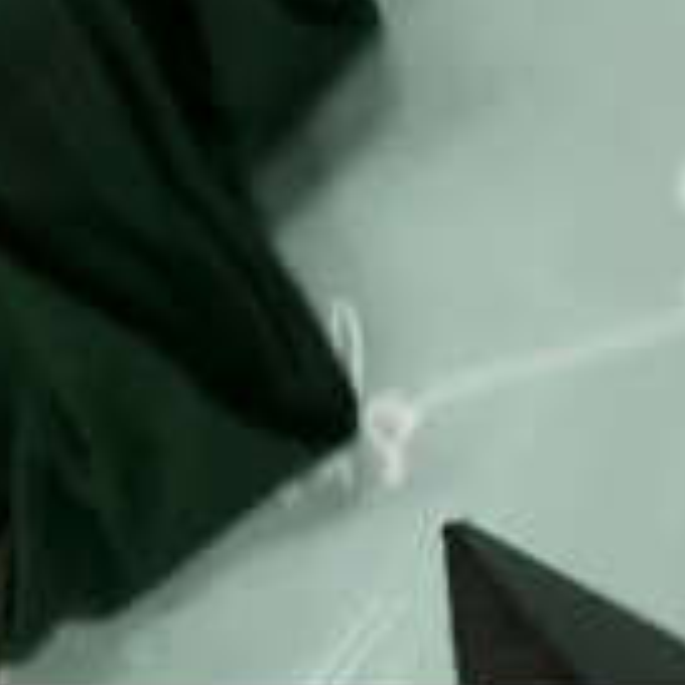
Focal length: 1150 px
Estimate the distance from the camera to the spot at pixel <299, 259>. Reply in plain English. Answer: The distance between the camera and the spot at pixel <299, 259> comes out to 28.2 centimetres.
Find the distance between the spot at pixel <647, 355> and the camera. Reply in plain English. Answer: The estimated depth of the spot at pixel <647, 355> from the camera is 25.6 centimetres.
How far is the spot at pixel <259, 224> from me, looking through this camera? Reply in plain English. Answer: The distance between the camera and the spot at pixel <259, 224> comes out to 28.2 centimetres.
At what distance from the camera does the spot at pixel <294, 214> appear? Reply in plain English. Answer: From the viewpoint of this photo, the spot at pixel <294, 214> is 27.9 centimetres away.
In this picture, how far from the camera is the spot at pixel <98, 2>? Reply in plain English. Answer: The spot at pixel <98, 2> sits 26.4 centimetres from the camera.
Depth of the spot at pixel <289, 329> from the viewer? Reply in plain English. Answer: From the viewpoint of this photo, the spot at pixel <289, 329> is 28.0 centimetres away.
